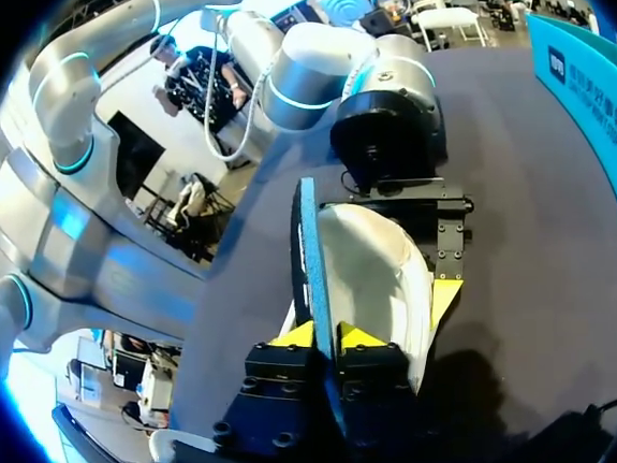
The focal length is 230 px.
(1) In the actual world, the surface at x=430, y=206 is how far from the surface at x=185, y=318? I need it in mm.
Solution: 719 millimeters
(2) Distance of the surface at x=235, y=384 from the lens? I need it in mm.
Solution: 235 millimeters
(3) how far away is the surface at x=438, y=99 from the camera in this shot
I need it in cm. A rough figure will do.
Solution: 29 centimeters
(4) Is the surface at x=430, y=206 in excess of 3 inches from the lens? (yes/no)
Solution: yes
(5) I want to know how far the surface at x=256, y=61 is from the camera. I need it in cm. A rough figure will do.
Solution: 29 centimeters
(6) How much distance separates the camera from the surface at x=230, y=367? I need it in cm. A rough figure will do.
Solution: 25 centimeters
